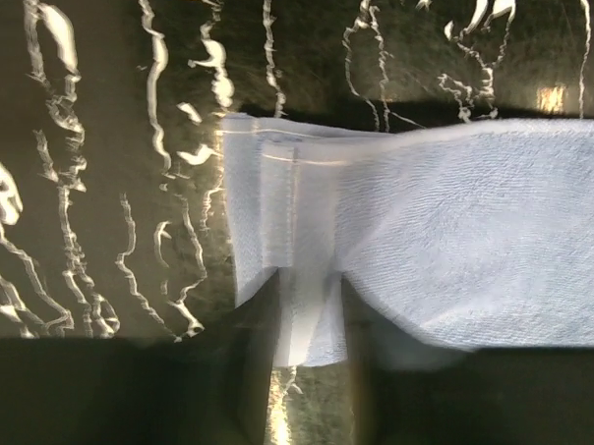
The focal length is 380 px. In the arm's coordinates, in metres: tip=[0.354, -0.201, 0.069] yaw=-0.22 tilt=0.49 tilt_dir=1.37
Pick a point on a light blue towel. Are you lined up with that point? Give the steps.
Light blue towel: at (481, 233)
Spot straight below the gripper: (312, 235)
Offset right in the picture ~ 0.083 m
Offset up in the picture ~ 0.004 m
Picture right, in the arm's axes = (cos(yaw), sin(yaw)) = (cos(-0.22), sin(-0.22)) = (0.976, -0.218)
Picture up, in the arm's axes = (-sin(yaw), cos(yaw)) = (0.218, 0.976)
Move = offset right * picture right + offset up * picture up = 0.083 * (0.976, -0.218) + 0.004 * (0.218, 0.976) = (0.082, -0.014) m
Goal = tip + move = (0.354, -0.201) + (0.082, -0.014) = (0.436, -0.215) m
Length of the move = sqrt(0.082**2 + (-0.014)**2) = 0.083 m
Lined up (within 0.02 m)? 0.083 >= 0.02, so no
